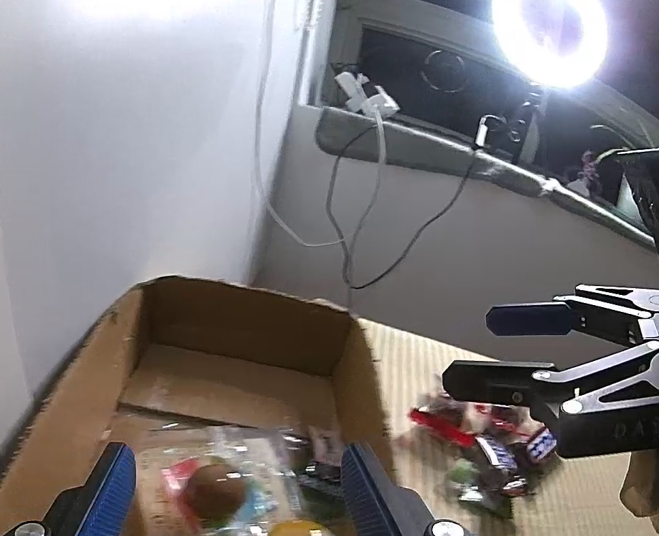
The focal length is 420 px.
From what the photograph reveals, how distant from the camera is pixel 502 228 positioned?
0.713 m

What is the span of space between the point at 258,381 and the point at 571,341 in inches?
28.88

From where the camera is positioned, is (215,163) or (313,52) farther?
(313,52)

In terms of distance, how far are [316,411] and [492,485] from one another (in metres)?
0.142

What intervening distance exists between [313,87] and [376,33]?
0.697 meters

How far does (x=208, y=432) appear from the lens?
0.189 m

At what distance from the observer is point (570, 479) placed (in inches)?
11.56

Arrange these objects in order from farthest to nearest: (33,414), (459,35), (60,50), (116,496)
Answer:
(459,35), (33,414), (60,50), (116,496)

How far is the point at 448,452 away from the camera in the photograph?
0.956 ft

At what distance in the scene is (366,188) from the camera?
28.06 inches

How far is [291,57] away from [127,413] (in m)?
0.558

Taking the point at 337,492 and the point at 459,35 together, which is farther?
the point at 459,35

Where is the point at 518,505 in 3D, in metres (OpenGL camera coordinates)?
(0.153, -0.165, -0.256)

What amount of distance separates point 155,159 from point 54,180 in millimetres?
110

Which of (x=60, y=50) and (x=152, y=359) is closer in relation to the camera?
(x=60, y=50)

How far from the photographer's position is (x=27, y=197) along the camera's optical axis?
145mm

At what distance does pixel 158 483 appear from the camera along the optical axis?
0.153 m

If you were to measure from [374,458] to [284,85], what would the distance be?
596 millimetres

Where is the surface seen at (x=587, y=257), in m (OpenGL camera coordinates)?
(0.508, 0.045, -0.707)

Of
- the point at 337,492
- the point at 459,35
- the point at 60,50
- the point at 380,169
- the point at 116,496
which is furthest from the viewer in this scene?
the point at 459,35

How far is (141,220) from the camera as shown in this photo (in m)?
0.267

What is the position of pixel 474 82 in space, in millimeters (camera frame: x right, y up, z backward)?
(533, 659, -1322)

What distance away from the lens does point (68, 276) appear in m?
0.191
